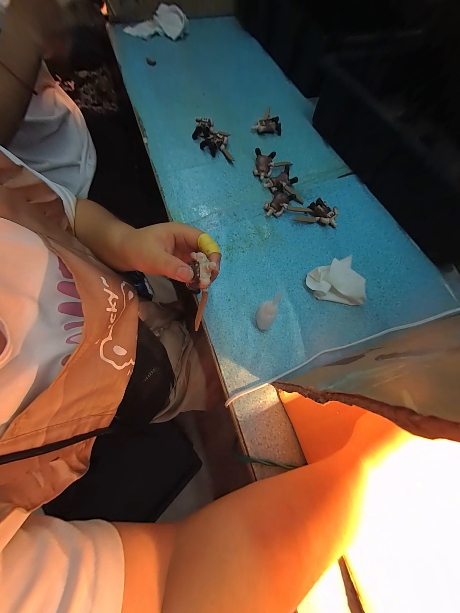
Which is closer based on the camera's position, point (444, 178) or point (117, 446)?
point (444, 178)

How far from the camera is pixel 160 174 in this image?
0.383m

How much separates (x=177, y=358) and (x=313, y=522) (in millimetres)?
318

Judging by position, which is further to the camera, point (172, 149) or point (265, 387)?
point (172, 149)

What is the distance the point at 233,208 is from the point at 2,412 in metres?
0.385

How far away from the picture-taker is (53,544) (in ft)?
0.468

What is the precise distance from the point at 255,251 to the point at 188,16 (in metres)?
0.739

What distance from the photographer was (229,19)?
569 millimetres

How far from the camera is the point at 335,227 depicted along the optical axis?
35.6 centimetres

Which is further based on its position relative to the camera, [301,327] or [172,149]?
[172,149]

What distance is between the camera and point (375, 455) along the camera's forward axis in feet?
0.606

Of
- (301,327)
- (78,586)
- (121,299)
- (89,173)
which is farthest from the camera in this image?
(89,173)

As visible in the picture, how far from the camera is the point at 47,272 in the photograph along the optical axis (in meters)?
0.207

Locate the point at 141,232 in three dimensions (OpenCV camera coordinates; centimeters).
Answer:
(-10.1, -8.4, 22.4)

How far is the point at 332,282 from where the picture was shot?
0.986ft

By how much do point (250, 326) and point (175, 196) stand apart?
0.282m

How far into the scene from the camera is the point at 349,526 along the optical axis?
159 mm

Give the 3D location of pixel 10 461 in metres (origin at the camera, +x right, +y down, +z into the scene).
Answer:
(-0.170, 0.121, 0.153)

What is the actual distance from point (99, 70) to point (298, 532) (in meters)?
1.448

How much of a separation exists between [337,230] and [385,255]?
0.298 feet

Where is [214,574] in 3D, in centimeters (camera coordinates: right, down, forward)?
(-1.2, 21.1, 15.5)

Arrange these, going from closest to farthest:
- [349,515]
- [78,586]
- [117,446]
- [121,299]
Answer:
1. [78,586]
2. [349,515]
3. [121,299]
4. [117,446]

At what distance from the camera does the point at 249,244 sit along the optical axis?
0.344 meters
